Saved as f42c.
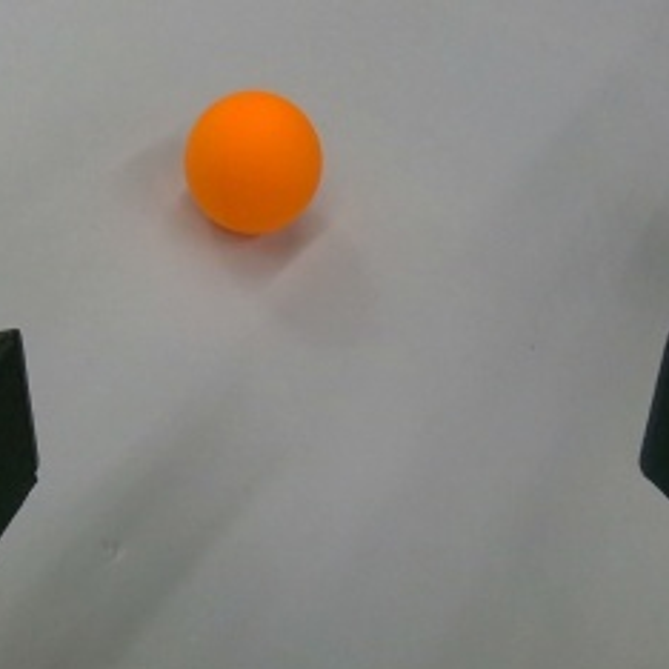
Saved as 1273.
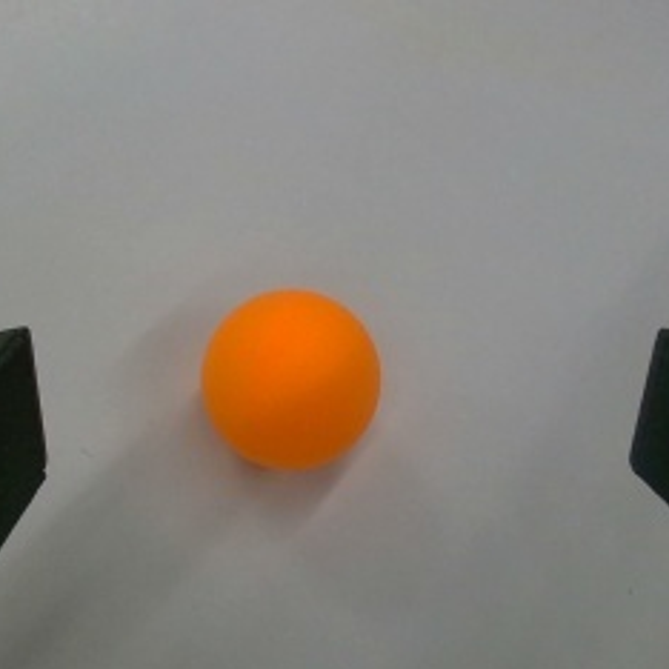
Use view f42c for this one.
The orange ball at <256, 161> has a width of 3.9 centimetres.
